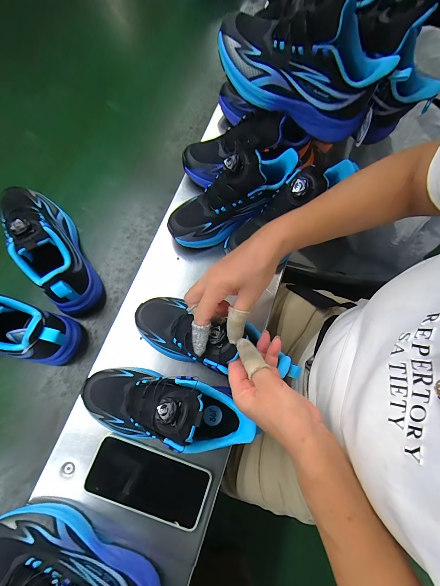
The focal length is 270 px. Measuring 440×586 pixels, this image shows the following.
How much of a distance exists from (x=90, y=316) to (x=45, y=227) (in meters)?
0.153

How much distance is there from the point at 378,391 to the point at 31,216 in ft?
1.613

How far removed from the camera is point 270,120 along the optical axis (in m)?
0.439

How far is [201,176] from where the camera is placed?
19.73 inches

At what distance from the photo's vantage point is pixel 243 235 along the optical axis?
1.469 ft

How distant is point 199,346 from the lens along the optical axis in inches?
12.21

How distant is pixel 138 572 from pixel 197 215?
1.596ft

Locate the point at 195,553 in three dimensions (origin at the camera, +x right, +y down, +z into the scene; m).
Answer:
(-0.034, 0.352, 0.340)

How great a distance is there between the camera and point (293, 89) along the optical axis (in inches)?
15.28

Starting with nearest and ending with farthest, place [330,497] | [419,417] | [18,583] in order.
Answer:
[419,417] < [330,497] < [18,583]

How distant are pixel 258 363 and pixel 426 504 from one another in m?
0.159

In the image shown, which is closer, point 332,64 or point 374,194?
point 374,194

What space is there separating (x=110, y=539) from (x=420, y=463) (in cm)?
38.4

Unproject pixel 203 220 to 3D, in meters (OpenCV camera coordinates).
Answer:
(-0.029, -0.115, 0.445)

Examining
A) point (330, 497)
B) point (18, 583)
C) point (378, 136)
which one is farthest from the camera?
point (378, 136)

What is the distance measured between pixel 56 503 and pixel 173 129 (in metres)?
0.714

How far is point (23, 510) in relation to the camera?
12.53 inches

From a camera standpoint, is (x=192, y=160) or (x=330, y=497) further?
(x=192, y=160)

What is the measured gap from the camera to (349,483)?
0.228 m

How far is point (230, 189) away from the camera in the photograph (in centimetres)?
41.4

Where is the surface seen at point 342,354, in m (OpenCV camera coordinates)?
(0.134, 0.069, 0.294)

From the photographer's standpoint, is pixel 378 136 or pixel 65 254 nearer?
pixel 65 254

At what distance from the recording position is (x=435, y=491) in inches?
6.46
